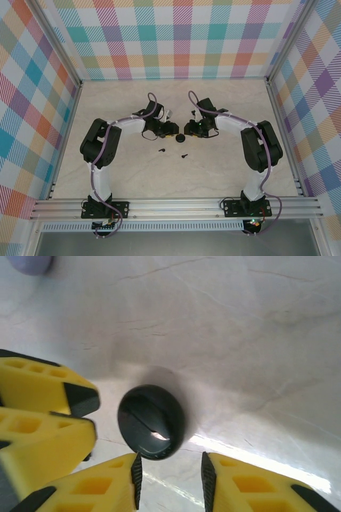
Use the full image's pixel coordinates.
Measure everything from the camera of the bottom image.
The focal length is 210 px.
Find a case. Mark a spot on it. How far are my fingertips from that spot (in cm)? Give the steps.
Where the fingertips would meet: pixel (171, 463), depth ≈ 9.3 cm
Case: pixel (152, 421), depth ≈ 12.1 cm
Ahead = object depth - fingertip depth = 12.1 - 9.3 = 2.8 cm
Right of the fingertips ≈ -1.1 cm
Down from the fingertips ≈ -1.4 cm
Straight-line distance = √(ahead² + right² + down²) = √(2.8² + (-1.1)² + (-1.4)²) = 3.3 cm
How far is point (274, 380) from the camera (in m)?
0.101
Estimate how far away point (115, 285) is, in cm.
13.9
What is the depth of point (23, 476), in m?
0.078
